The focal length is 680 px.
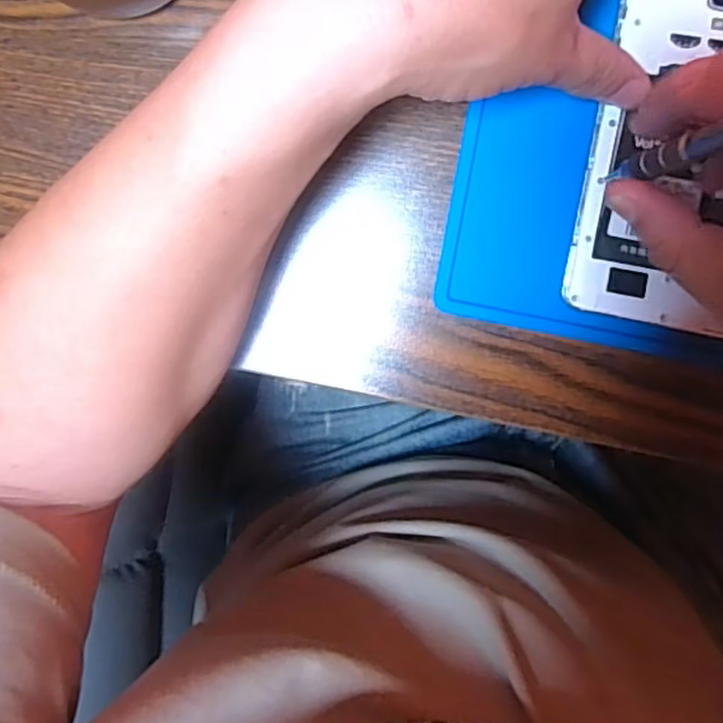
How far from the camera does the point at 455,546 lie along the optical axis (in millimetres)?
398

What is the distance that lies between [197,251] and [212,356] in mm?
58

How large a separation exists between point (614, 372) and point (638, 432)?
0.026 meters

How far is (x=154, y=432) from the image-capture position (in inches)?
10.46

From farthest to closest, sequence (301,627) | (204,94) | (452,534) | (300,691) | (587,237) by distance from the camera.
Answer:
(452,534) > (301,627) > (300,691) > (587,237) > (204,94)

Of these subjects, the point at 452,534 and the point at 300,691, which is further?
the point at 452,534

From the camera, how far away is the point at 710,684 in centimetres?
41.2

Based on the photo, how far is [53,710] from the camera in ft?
0.794

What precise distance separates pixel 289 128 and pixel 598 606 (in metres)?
0.312

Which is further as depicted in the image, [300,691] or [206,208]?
[300,691]

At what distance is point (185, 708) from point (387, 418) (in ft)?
0.924

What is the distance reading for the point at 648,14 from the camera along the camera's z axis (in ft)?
0.808

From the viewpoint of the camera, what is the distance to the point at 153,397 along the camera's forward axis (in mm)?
251

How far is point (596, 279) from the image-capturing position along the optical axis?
27.0 cm

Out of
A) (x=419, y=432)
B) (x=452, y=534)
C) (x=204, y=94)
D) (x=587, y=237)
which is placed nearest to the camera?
(x=204, y=94)

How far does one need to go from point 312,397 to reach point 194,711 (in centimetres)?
27.7

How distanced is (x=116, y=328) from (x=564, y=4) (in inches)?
6.91

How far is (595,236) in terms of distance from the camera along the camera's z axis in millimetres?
267

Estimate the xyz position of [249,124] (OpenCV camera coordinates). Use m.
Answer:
(-0.033, -0.070, 0.186)

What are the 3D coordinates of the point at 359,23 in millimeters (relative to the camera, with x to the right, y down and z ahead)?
(-1, -93, 170)

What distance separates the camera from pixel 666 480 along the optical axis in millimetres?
510

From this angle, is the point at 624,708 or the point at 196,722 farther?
the point at 624,708

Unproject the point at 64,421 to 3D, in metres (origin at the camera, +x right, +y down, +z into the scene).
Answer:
(-0.104, 0.018, 0.237)
